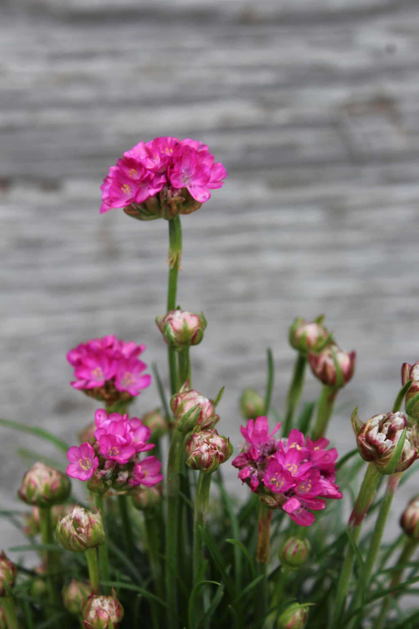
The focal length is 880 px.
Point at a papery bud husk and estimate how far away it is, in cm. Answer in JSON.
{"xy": [164, 205], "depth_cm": 15.6}
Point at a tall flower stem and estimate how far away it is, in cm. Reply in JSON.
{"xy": [172, 287], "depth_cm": 16.1}
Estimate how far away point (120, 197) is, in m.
0.160
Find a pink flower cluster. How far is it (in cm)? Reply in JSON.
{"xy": [162, 173], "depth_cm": 15.5}
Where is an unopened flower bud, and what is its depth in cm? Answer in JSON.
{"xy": [44, 486], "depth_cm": 17.3}
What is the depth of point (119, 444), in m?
0.152
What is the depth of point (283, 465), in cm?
14.5
